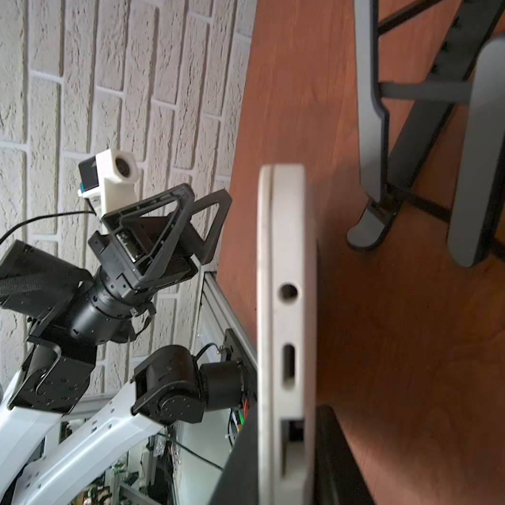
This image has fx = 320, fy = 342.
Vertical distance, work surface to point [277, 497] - 7 in
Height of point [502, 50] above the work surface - 3 in
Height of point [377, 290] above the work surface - 0 in
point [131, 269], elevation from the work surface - 7 in
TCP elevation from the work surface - 6 in
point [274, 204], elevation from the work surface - 7 in
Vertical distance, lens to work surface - 8 in
